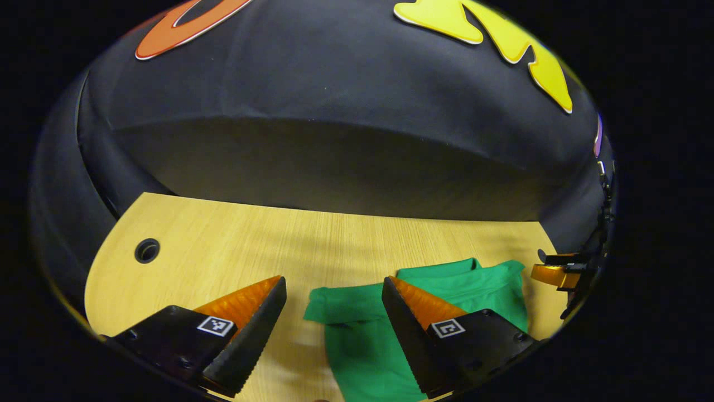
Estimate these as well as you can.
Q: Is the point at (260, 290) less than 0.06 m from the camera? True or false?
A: false
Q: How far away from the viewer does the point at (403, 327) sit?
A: 8.3 cm
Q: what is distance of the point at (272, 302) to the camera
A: 9.1 cm
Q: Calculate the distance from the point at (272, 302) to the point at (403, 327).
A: 8.6 cm
